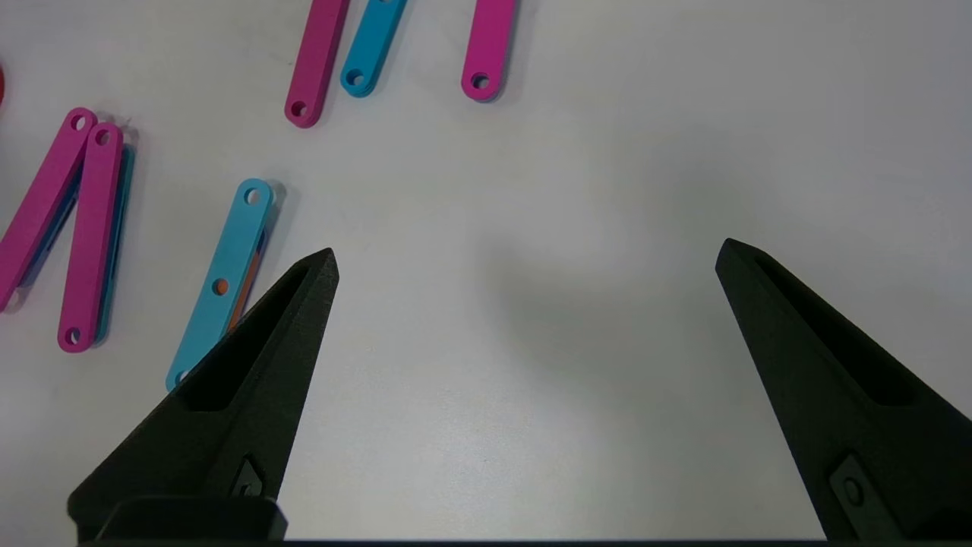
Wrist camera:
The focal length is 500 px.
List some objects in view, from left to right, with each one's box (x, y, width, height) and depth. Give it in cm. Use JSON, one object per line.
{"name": "magenta plastic strip", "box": [0, 108, 97, 201], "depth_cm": 27.6}
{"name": "blue plastic strip", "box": [19, 167, 64, 120], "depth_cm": 28.3}
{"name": "magenta plastic strip", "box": [58, 123, 66, 230], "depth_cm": 27.0}
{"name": "blue plastic strip", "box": [95, 144, 40, 200], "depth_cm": 28.7}
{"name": "blue plastic strip", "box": [166, 179, 107, 212], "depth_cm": 25.7}
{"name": "magenta plastic strip", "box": [285, 0, 64, 128], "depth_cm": 26.8}
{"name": "blue plastic strip", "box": [341, 0, 65, 97], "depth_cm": 26.4}
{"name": "magenta plastic strip", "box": [462, 0, 55, 102], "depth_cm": 25.2}

